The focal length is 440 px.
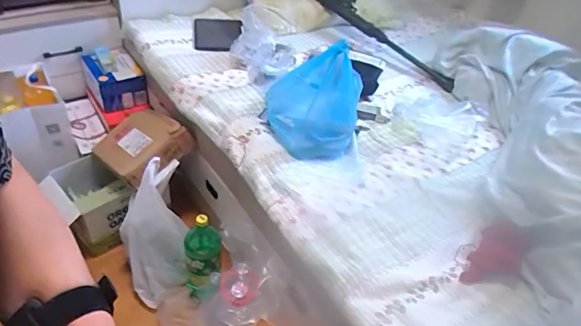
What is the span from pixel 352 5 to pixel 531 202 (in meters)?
0.937

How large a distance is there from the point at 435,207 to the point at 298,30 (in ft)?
2.894

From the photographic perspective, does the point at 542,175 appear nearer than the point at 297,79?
Yes

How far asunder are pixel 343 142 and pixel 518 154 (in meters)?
0.427

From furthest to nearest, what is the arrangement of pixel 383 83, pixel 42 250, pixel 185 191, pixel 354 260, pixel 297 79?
pixel 185 191, pixel 383 83, pixel 297 79, pixel 354 260, pixel 42 250

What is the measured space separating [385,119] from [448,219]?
1.133 feet

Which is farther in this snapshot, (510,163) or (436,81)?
(436,81)

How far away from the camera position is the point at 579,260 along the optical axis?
0.848m

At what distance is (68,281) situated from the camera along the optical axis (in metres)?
0.303

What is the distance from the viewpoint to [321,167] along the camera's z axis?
3.716ft

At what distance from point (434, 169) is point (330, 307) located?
1.630ft

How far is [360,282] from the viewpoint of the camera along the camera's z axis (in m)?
0.905

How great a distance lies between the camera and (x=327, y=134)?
114.7 cm

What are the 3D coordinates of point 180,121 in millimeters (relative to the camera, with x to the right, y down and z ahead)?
(-336, -128, 1347)

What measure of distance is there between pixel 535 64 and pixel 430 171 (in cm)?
45.2

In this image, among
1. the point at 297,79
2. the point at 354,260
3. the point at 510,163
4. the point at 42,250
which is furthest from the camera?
the point at 297,79

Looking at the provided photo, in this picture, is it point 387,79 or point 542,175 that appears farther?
point 387,79

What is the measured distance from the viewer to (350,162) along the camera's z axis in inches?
45.83

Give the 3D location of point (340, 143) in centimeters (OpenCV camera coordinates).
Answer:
(13.0, -5.1, 114.9)

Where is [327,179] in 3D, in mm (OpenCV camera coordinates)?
(92, 43, 1103)

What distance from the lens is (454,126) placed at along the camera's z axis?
3.833ft

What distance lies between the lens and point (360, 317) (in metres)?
0.868

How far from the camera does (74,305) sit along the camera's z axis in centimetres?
29.7
